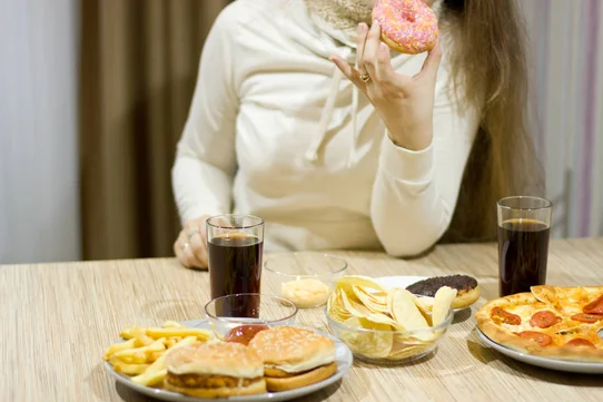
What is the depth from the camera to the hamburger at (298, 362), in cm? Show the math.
Edges: (248, 346), (335, 346)
Actual span parallel to the image plane ≈ 10.9 cm
Span in the image = 335 − 248 = 87 px
Focal length ≈ 870 px
Depth = focal length × actual span / span in the image = 870 × 10.9 / 87 = 109.0 cm
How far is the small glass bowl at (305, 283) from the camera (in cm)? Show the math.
Edges: (263, 270), (347, 270)
Actual span parallel to the image plane ≈ 14.9 cm
Span in the image = 347 − 263 = 84 px
Depth = focal length × actual span / span in the image = 870 × 14.9 / 84 = 154.3 cm
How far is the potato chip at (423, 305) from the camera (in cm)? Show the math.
Edges: (415, 300), (434, 300)
Actual span parallel to the image plane ≈ 2.7 cm
Span in the image = 434 − 415 = 19 px
Depth = focal length × actual span / span in the image = 870 × 2.7 / 19 = 123.6 cm
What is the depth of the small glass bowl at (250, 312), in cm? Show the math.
Edges: (208, 322), (294, 304)
Actual span parallel to the image plane ≈ 12.8 cm
Span in the image = √((294 − 208)² + (322 − 304)²) = 88 px
Depth = focal length × actual span / span in the image = 870 × 12.8 / 88 = 126.5 cm
